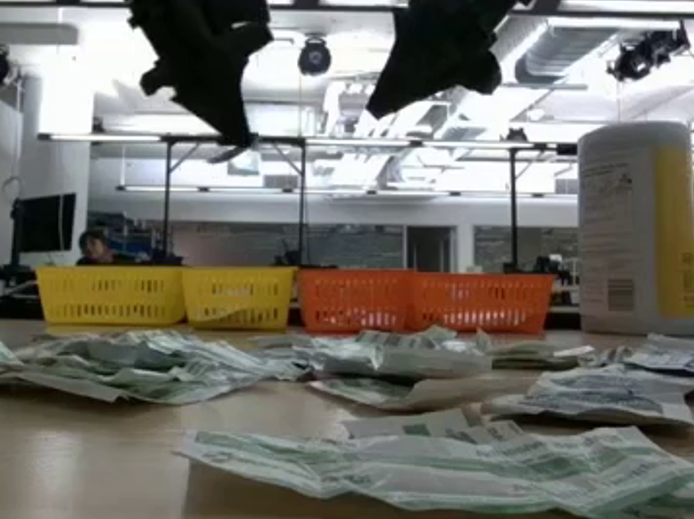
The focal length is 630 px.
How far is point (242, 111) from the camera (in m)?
0.571
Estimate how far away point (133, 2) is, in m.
0.520
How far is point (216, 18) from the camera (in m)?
0.534
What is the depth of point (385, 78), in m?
0.481
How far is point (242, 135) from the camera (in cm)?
57.9
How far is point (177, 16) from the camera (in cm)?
51.9
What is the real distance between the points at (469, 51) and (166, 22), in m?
0.244
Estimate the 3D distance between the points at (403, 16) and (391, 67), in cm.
3.8
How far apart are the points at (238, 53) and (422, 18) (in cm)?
13.6
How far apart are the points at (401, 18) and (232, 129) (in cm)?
18.1
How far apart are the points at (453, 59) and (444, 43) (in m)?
0.022
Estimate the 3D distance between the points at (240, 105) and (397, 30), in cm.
16.0
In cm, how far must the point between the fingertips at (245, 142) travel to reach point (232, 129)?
2.4
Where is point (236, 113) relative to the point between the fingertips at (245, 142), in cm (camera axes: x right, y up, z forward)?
-0.8, 2.3, -2.1
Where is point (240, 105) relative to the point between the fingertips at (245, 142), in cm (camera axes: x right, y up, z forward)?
-0.4, 3.0, -2.2
